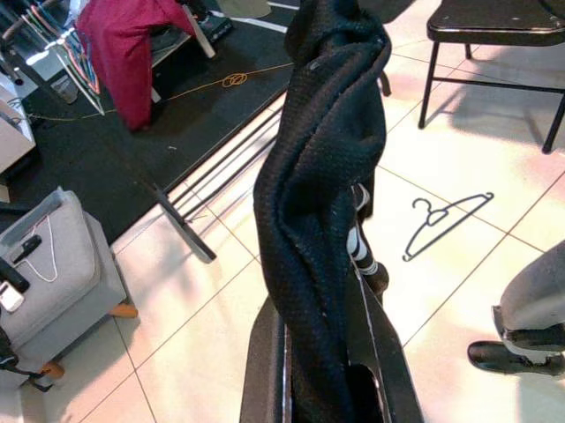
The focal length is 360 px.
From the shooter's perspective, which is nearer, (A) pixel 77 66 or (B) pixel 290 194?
(B) pixel 290 194

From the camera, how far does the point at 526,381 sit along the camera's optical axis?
2.655 feet

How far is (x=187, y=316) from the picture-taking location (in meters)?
1.225

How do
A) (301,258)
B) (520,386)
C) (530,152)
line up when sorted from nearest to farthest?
(301,258) < (520,386) < (530,152)

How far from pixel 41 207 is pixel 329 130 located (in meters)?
1.470

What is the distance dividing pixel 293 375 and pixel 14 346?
1266mm

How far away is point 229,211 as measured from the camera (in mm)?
1432

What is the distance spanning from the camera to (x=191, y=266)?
52.95 inches

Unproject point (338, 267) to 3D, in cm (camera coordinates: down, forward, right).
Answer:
(1.1, 6.9, 1.0)

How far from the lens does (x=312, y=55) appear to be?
8.2cm

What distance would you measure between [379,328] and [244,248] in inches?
48.64

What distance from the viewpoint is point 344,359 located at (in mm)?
68

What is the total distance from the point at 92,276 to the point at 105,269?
0.077 m

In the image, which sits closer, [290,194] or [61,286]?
[290,194]

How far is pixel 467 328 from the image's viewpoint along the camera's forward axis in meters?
0.923

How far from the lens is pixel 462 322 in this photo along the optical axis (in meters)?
0.935

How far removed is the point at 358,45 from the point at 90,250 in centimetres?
119.6

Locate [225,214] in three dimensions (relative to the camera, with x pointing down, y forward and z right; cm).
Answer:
(1.7, 142.6, -23.1)

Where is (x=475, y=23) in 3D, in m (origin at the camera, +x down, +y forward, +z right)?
(-0.519, 0.995, 0.530)

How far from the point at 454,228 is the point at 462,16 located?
0.614m

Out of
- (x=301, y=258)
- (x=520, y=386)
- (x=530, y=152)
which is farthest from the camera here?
(x=530, y=152)

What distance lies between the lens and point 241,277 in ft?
4.024
